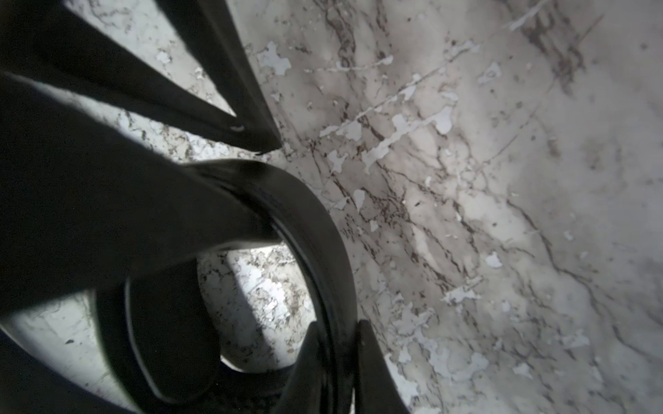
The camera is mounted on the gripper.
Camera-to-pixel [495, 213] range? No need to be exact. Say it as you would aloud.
One hundred three millimetres
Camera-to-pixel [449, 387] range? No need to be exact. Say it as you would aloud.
One hundred twelve millimetres
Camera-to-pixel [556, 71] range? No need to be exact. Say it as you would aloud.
Ninety-five millimetres
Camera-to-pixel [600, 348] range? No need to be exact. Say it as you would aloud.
One hundred two millimetres
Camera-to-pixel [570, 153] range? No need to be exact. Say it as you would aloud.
Ninety-seven millimetres
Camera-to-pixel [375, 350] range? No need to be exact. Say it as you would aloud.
Seventy-nine millimetres
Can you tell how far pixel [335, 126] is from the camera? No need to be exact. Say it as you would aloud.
One hundred eight millimetres
